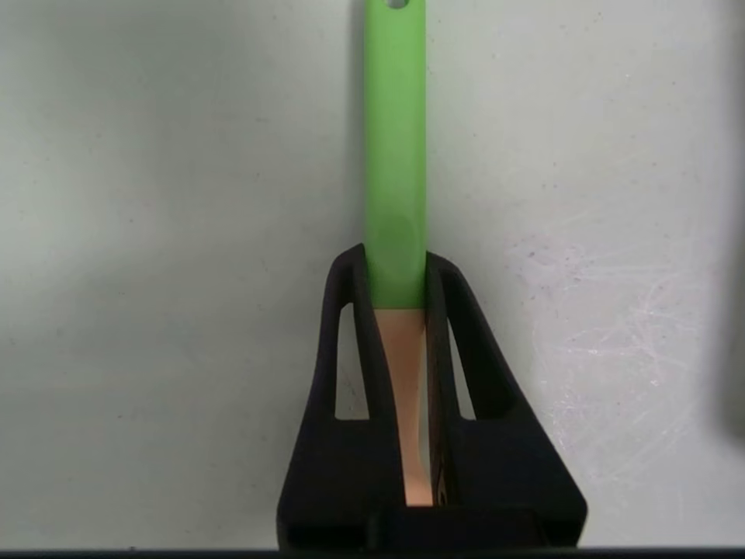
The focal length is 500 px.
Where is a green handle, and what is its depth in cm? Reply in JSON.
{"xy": [394, 24], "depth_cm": 10.8}
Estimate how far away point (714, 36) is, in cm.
11.5
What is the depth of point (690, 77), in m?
0.116
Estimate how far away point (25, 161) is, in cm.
12.9
